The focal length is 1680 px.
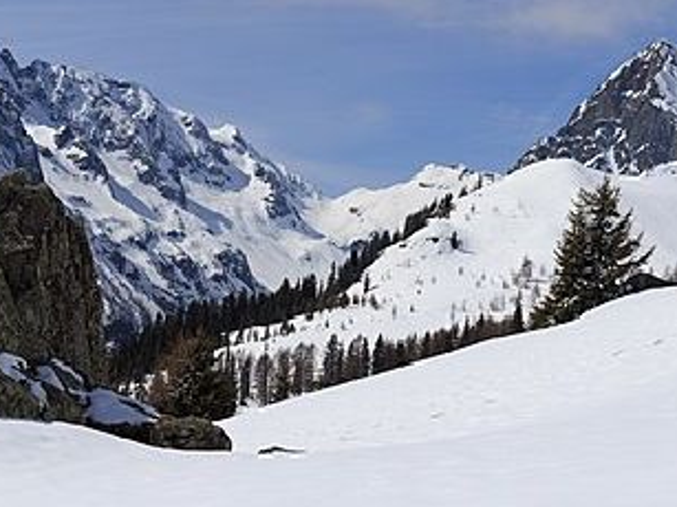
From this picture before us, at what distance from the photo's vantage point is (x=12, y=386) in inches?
1032

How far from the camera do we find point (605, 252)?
65041 mm

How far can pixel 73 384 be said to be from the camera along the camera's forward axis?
27.8 meters

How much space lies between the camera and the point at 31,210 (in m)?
31.1

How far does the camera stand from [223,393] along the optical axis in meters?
52.1

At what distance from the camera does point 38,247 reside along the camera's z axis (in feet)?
101

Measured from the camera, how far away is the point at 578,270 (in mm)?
64933
